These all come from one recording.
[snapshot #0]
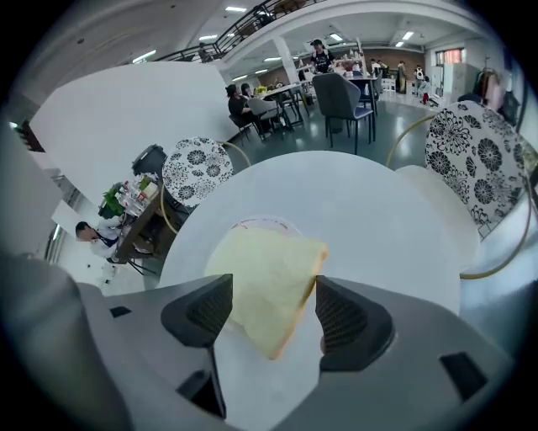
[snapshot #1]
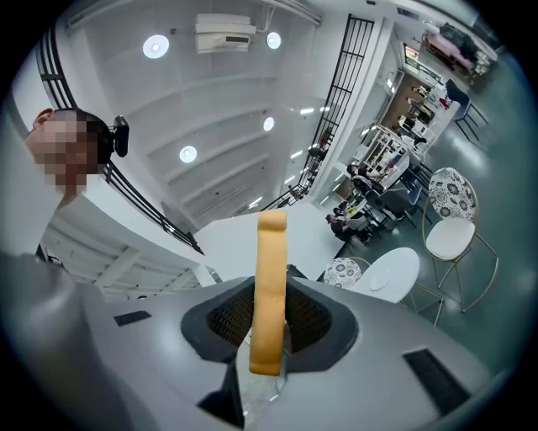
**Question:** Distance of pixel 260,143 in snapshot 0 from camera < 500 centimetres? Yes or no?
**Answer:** Yes

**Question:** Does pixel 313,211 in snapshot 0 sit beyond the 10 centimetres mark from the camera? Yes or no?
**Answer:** Yes

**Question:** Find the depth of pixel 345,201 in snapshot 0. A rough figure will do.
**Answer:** About 17 centimetres

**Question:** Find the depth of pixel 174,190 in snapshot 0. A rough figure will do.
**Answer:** About 62 centimetres

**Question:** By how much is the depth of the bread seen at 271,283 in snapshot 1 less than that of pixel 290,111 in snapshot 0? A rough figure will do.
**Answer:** 237 centimetres

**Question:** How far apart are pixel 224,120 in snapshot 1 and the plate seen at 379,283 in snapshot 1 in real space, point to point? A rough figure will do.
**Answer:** About 544 centimetres

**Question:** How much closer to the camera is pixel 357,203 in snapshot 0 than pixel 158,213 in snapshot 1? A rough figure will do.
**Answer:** 213 centimetres

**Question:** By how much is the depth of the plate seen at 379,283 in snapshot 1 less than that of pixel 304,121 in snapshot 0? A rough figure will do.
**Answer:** 158 centimetres

